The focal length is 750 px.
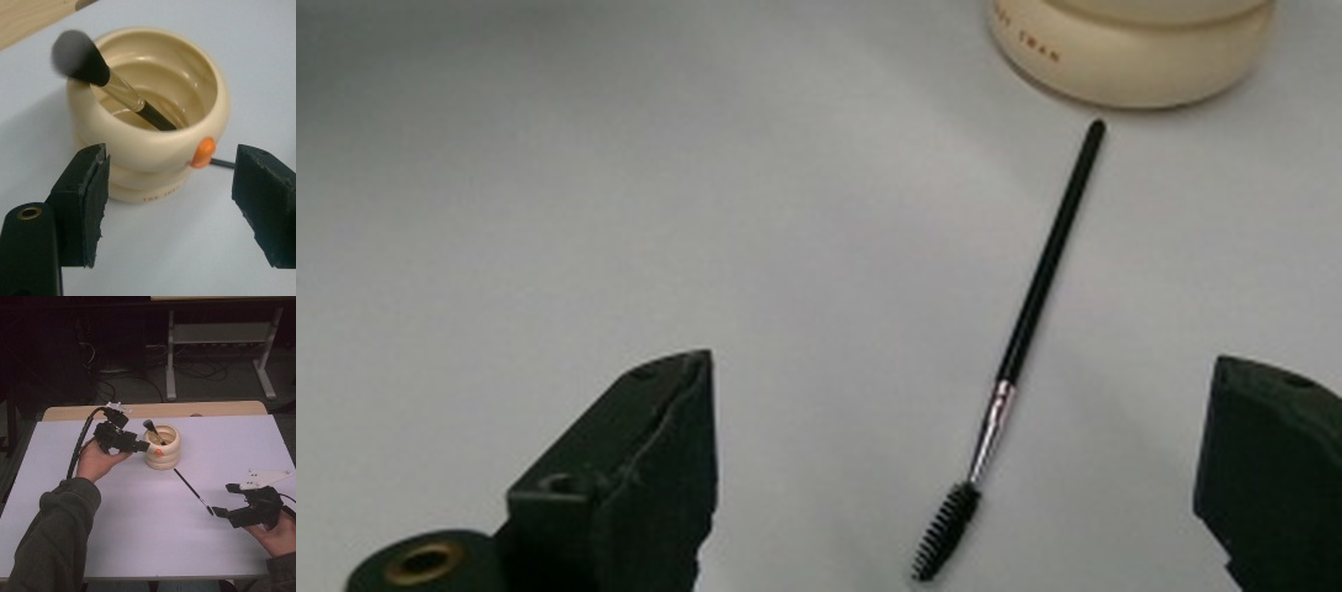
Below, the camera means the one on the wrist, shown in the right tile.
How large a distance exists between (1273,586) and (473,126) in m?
0.279

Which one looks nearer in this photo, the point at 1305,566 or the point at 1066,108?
the point at 1305,566

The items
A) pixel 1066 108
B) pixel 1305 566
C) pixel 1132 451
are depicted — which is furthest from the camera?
pixel 1066 108

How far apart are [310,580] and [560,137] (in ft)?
0.505

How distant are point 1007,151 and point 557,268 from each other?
0.147 m

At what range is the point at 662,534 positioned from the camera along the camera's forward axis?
0.080 m

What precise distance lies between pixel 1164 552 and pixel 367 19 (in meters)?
0.350

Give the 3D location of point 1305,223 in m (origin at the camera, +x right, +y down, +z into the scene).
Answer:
(0.149, -0.022, 0.219)

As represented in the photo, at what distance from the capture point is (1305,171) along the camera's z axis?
0.232 metres

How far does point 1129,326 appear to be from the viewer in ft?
0.661

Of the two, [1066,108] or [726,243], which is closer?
[726,243]

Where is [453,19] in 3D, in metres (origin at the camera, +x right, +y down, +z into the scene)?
(-0.145, -0.110, 0.321)

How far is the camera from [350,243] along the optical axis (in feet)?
0.810

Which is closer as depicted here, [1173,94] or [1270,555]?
[1270,555]

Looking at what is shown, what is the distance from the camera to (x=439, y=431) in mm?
202

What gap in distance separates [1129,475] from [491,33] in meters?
0.286

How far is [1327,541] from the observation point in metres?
0.070

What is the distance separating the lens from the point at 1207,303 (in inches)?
8.04

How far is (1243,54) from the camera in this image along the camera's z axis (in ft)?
0.785

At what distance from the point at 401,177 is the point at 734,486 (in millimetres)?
166

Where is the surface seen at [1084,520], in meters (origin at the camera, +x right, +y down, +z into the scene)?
(0.062, 0.053, 0.169)

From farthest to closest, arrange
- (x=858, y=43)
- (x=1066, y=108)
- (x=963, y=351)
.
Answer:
(x=858, y=43) → (x=1066, y=108) → (x=963, y=351)

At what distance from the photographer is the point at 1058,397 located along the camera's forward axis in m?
0.190
